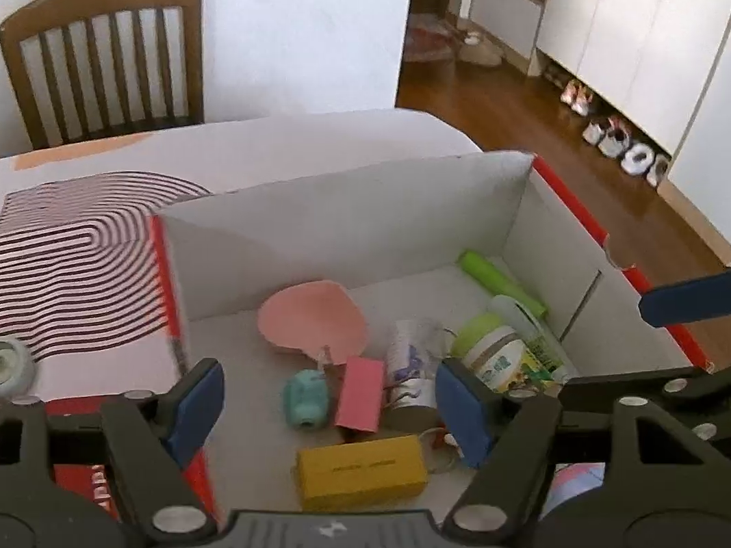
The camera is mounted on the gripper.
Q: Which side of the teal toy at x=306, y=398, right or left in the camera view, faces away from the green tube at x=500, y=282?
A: left
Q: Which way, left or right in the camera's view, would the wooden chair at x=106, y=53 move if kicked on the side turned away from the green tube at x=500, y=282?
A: right
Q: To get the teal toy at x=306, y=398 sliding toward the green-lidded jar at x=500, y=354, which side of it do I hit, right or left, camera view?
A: left
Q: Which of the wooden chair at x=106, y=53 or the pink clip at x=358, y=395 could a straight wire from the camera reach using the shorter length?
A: the pink clip
